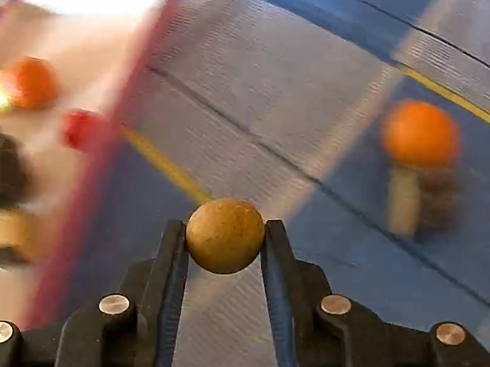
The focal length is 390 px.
Does the small round yellow-brown fruit at pixel x=226, y=232 measure under 0.0099 meters across?
=> no
In relation to the blue checked cloth at pixel x=413, y=14, is the small round yellow-brown fruit at pixel x=226, y=232 right or left in the image?
=> left
Does moving the blue checked cloth at pixel x=413, y=14 to where the small round yellow-brown fruit at pixel x=226, y=232 is mean moving it farther from the camera or closer to the camera?
=> closer
To get to the small round yellow-brown fruit at pixel x=226, y=232, does the blue checked cloth at pixel x=413, y=14 need to travel up or down in the frame?
=> down
